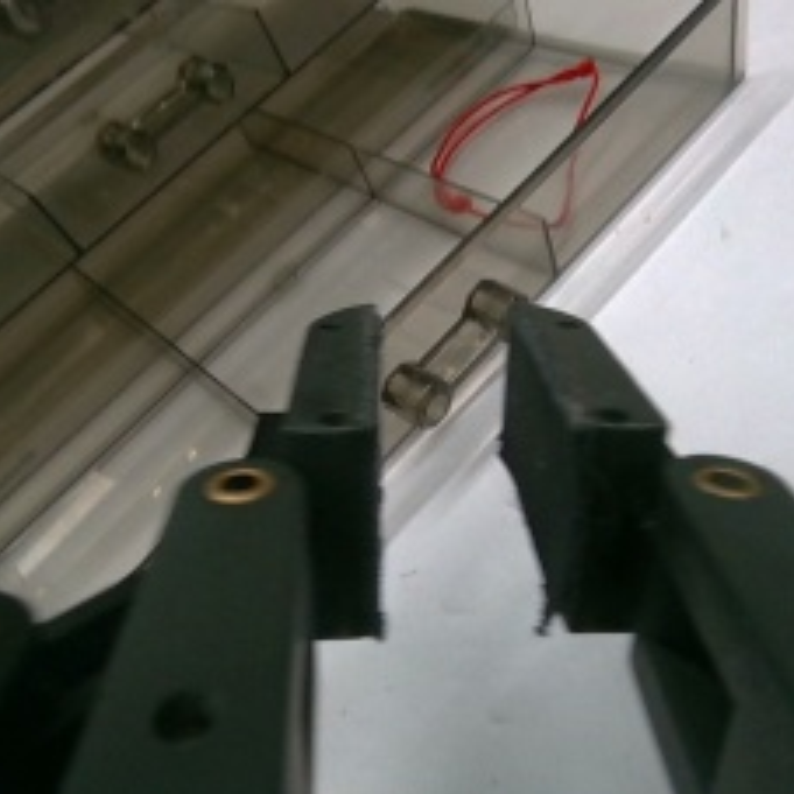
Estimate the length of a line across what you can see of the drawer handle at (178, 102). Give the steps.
Physical size ≈ 3.6 cm
Opposite edges: (109, 160), (225, 63)
Size in the image = sqrt((225 - 109)^2 + (160 - 63)^2) = 151 px
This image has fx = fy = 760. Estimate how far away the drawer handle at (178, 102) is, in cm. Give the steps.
Depth = focal length * physical size / size in the image = 760 * 3.6 / 151 = 18.1 cm
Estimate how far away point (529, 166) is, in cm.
20.3
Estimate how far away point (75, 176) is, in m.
0.174
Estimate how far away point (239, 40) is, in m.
0.185
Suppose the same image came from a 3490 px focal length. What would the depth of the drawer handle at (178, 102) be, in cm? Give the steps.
Depth = focal length * physical size / size in the image = 3490 * 3.6 / 151 = 83.2 cm
